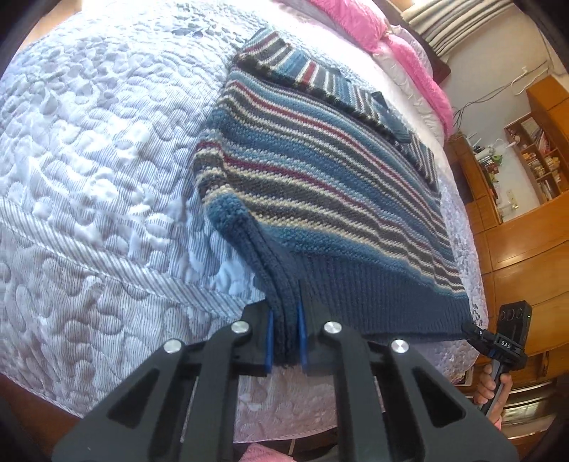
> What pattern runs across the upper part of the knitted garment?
Horizontal stripes
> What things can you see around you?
I can see a knitted garment on a bed with a quilted cover, some pink bedding, wooden furniture with small items on a shelf, and a hand holding a black gripper device.
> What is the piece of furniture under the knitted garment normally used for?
Sleeping or resting
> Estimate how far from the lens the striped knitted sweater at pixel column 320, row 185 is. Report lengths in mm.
about 221 mm
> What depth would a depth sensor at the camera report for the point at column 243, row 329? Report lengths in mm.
about 74 mm
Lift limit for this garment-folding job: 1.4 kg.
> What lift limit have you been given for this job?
My lift limit for this job is 1.4 kg.
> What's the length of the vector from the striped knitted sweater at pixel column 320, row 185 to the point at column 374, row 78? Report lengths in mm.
about 668 mm
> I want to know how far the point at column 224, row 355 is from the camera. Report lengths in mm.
about 60 mm
